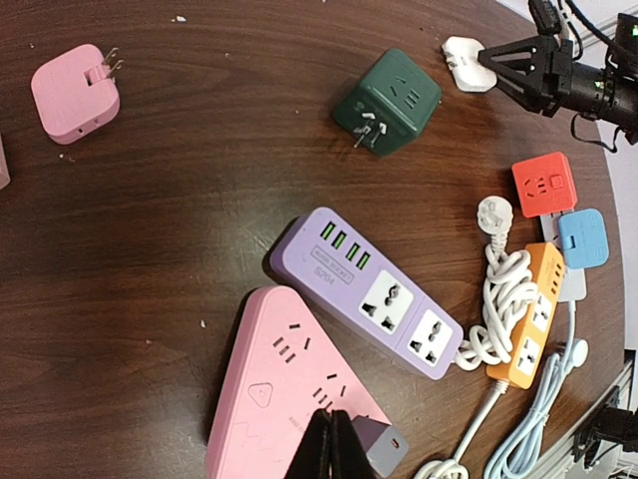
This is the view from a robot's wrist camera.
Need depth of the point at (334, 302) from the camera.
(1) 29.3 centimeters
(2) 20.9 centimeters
(2)

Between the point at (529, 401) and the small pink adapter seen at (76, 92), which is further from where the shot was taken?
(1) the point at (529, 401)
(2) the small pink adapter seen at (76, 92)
(1)

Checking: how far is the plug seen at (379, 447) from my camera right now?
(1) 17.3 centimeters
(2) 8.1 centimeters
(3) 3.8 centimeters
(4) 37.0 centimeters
(1)

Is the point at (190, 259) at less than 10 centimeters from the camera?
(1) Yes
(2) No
(2)

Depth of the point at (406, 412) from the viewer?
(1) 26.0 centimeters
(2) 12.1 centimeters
(1)

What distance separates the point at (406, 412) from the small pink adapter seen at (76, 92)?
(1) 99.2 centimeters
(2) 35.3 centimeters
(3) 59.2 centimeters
(2)

